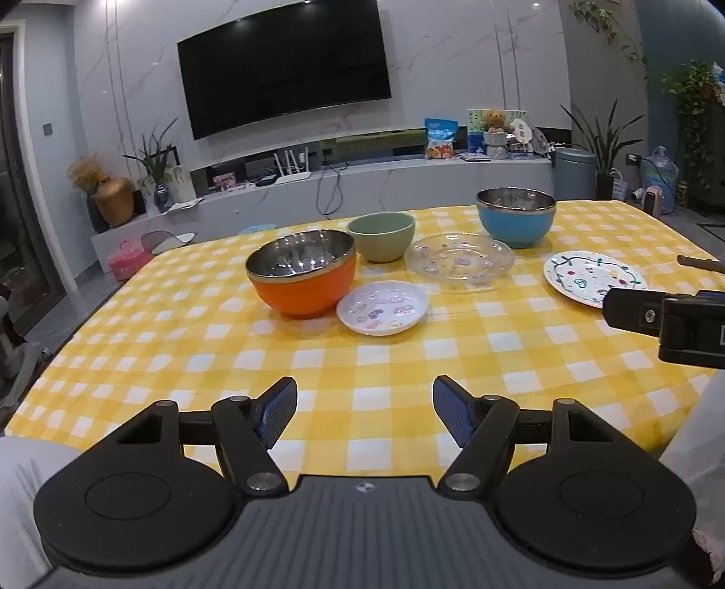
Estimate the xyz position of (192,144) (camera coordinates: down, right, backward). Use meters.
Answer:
(-1.010, -1.091, -1.800)

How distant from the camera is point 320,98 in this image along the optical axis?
1.61 metres

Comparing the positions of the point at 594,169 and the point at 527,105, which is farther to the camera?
the point at 527,105

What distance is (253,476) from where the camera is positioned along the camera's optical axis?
0.202ft

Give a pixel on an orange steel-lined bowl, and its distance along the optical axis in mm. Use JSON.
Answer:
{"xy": [302, 279], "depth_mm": 321}

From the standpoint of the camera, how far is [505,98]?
63.81 inches

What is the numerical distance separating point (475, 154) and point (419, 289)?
68.11 inches

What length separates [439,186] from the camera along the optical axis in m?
1.70

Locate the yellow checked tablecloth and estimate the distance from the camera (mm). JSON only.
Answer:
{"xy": [362, 362], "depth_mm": 304}

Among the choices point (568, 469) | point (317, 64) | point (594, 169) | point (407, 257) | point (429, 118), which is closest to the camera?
point (568, 469)

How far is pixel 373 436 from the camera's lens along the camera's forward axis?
0.762 feet

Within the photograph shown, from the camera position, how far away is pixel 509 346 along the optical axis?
0.953 feet

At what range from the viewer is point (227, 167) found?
6.277ft

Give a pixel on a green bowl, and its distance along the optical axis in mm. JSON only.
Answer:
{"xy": [381, 236], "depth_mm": 427}

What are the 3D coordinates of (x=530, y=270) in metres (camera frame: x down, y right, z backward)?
(-0.042, 0.220, -0.405)

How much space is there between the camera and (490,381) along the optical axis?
0.26 metres

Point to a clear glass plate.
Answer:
(460, 259)

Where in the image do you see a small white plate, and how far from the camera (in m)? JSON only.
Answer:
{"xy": [383, 307], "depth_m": 0.372}

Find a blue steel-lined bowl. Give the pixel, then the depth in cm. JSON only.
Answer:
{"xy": [517, 217], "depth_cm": 41.3}

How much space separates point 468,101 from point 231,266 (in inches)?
69.85

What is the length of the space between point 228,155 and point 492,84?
1658 mm

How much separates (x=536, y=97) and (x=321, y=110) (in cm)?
130.8

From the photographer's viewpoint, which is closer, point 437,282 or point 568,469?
point 568,469
